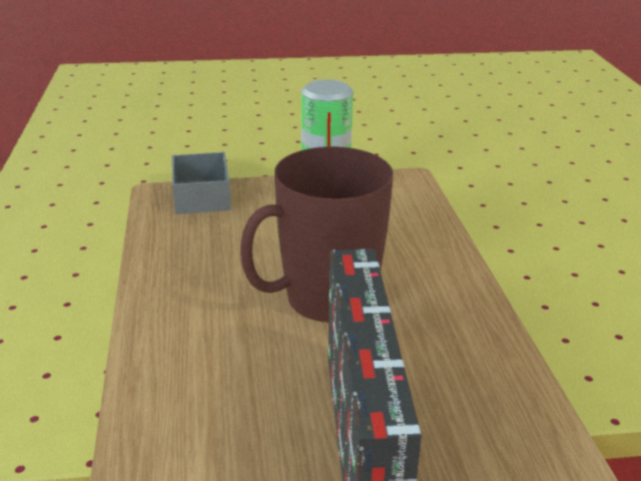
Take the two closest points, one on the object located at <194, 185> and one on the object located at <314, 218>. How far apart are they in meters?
0.146 m.

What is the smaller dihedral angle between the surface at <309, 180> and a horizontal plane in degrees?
88°.

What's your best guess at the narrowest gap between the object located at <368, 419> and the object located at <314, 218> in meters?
0.043 m.

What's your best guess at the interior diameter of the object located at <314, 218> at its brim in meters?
0.095 m.

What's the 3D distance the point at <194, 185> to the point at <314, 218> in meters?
0.247 m.

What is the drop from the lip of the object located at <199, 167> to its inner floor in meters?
0.033 m.

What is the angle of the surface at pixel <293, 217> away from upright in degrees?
2°.

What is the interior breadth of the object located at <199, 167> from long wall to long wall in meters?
0.055 m.

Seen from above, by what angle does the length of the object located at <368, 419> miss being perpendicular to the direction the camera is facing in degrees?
86°.

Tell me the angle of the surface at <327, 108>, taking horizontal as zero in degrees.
90°.

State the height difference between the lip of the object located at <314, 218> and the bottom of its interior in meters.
0.124 m.

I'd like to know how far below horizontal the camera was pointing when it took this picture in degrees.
32°.

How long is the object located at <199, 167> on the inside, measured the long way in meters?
0.070 m.

